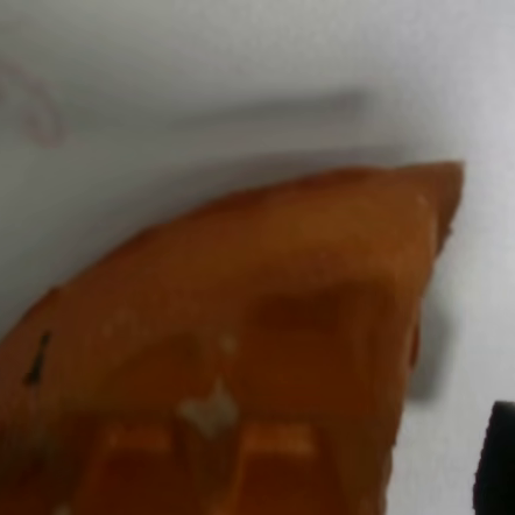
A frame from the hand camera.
* **gripper-frame in-plane fingertip move to the wedge @ (218,386):** right: 2 mm; up: 23 mm
